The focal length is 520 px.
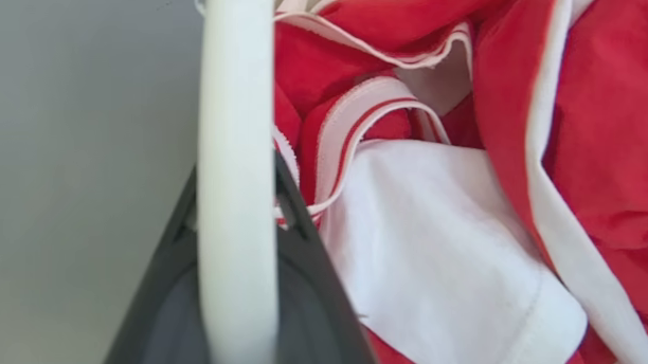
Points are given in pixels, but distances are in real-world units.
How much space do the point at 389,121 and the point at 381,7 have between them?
0.041 meters

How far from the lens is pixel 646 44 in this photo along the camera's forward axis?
0.594ft

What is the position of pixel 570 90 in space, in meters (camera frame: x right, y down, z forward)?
(0.077, -0.030, 0.179)

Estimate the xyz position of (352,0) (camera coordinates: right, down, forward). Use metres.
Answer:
(0.010, -0.066, 0.186)

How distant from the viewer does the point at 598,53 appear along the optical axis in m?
0.177

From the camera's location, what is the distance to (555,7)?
0.168 meters

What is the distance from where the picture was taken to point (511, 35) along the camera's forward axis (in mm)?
180

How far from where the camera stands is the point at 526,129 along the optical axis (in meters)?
0.172

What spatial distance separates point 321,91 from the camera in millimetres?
192

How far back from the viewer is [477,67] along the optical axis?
0.632ft

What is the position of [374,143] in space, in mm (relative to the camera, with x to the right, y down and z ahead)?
(17, -14, 192)

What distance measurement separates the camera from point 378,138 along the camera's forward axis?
0.197 m

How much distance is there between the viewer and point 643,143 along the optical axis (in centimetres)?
17.4
